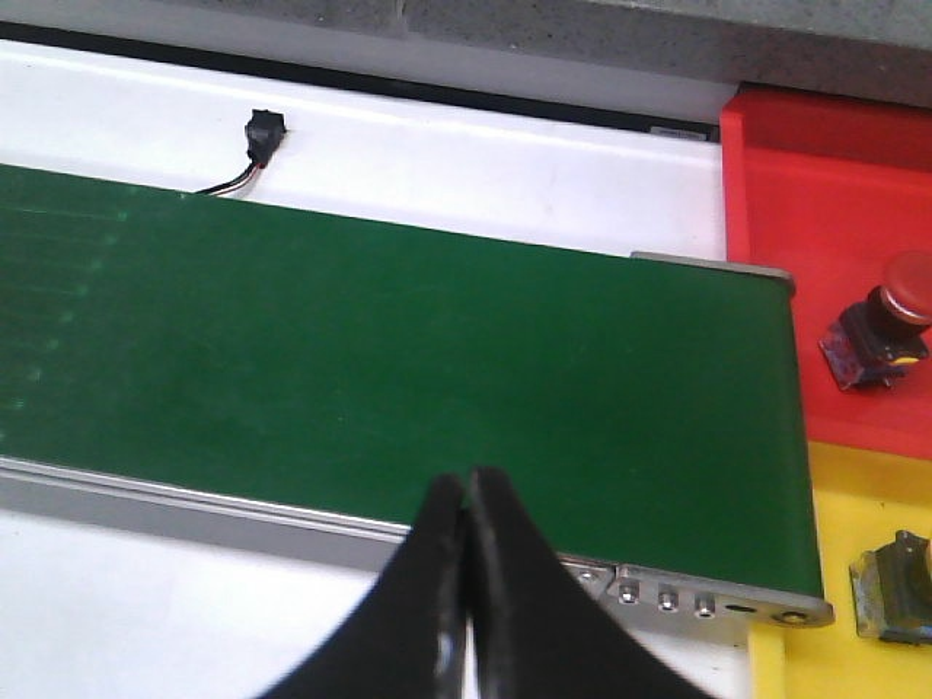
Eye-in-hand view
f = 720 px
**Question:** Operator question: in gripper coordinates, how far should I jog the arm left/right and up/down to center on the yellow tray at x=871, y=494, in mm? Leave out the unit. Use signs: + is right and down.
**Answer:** (196, 127)

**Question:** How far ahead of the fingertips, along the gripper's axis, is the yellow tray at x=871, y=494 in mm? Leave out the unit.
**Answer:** 207

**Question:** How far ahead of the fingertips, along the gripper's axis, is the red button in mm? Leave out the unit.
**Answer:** 230

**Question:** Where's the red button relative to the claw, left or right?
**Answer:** right

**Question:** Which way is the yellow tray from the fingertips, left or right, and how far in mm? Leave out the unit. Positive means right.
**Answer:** 196

